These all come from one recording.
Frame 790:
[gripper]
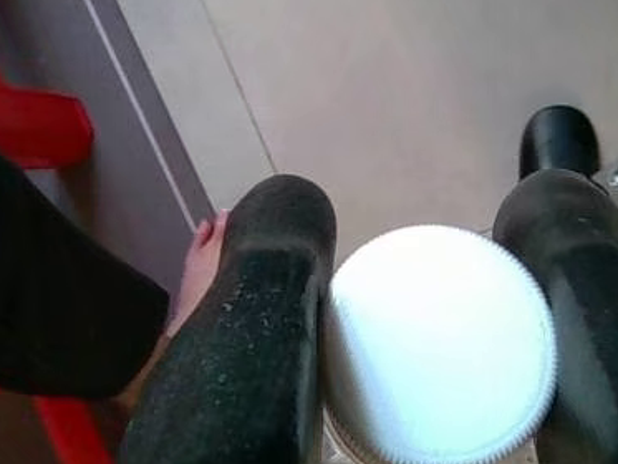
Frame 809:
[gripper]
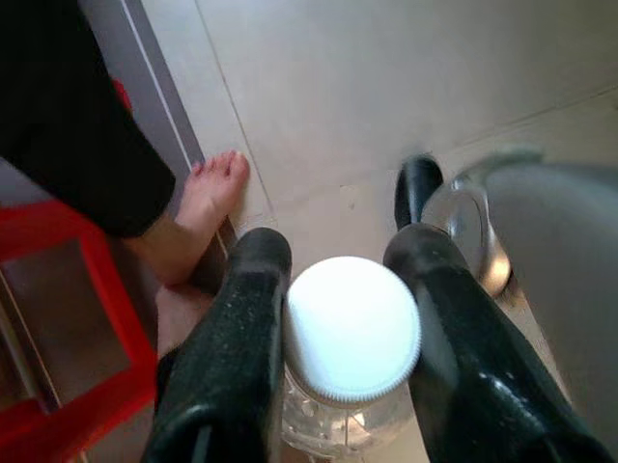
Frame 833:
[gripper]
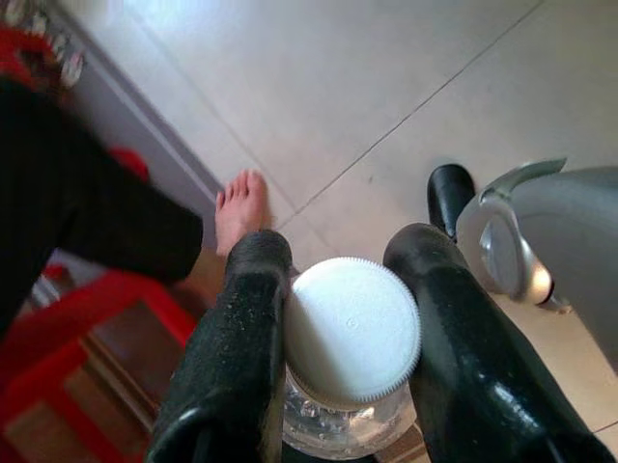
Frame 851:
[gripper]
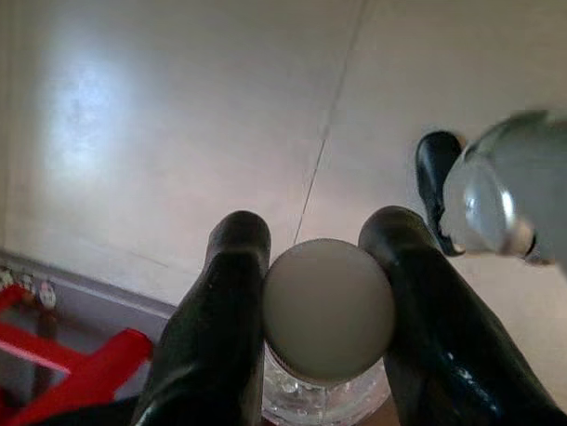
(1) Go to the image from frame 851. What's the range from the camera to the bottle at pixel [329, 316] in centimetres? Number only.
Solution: 7.3
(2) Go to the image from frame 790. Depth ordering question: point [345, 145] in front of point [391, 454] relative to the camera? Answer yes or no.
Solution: No
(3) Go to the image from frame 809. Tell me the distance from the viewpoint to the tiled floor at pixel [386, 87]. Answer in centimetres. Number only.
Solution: 61.0
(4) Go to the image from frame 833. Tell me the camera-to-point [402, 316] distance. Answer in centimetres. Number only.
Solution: 7.3
